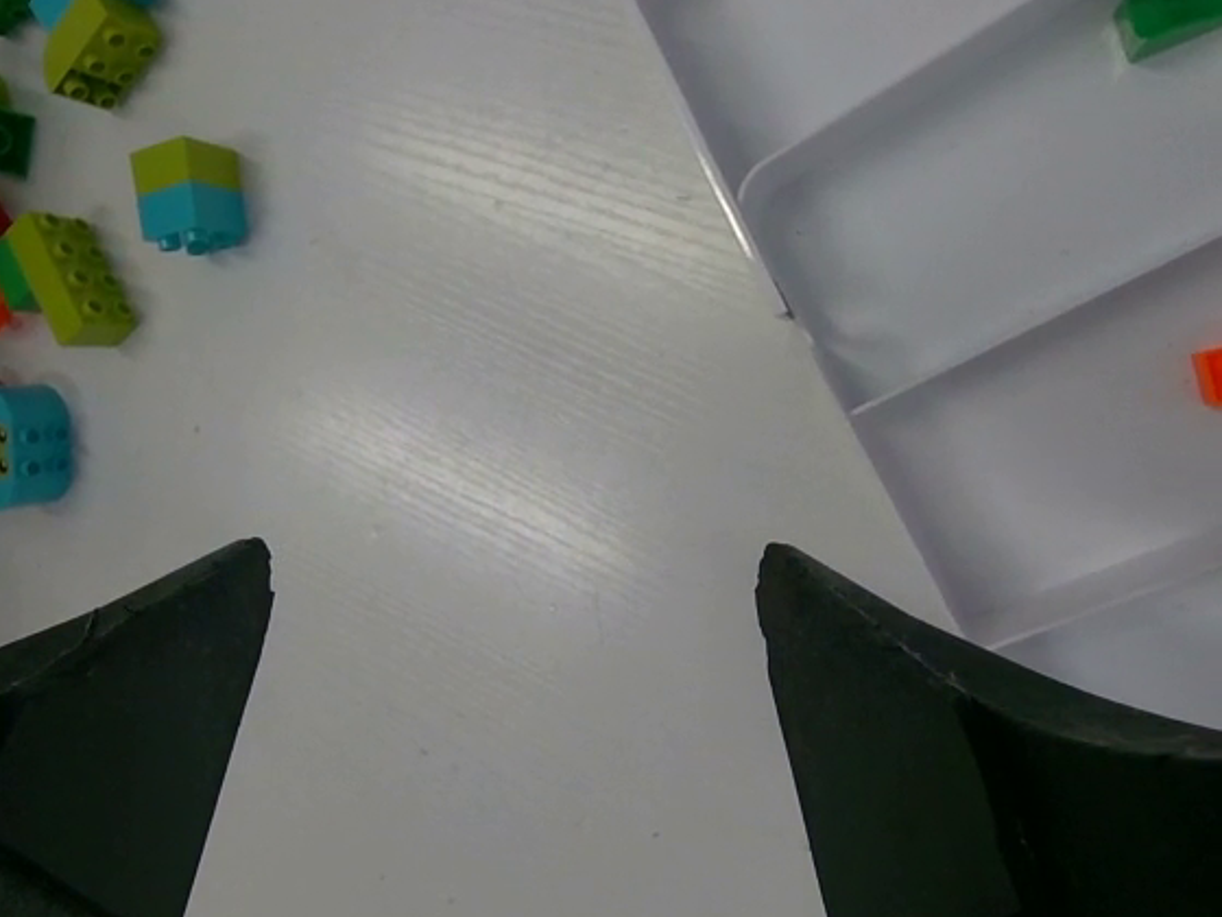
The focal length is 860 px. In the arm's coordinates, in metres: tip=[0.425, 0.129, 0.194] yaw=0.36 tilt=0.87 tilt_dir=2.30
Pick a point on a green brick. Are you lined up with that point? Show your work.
Green brick: at (1161, 7)
Going straight down, the gripper lands at: (722, 469)
Gap right in the image: about 0.124 m
Gap up in the image: about 0.135 m
Image right, in the arm's axes = (cos(yaw), sin(yaw)) = (cos(0.36), sin(0.36)) = (0.936, 0.352)
Image up, in the arm's axes = (-sin(yaw), cos(yaw)) = (-0.352, 0.936)
Move = gap right * image right + gap up * image up = 0.124 * (0.936, 0.352) + 0.135 * (-0.352, 0.936) = (0.069, 0.170) m
Target = tip + move = (0.425, 0.129) + (0.069, 0.170) = (0.494, 0.299) m
Length of the move = sqrt(0.069^2 + 0.170^2) = 0.183 m
Lined up (within 0.02 m)? 0.183 >= 0.02, so no
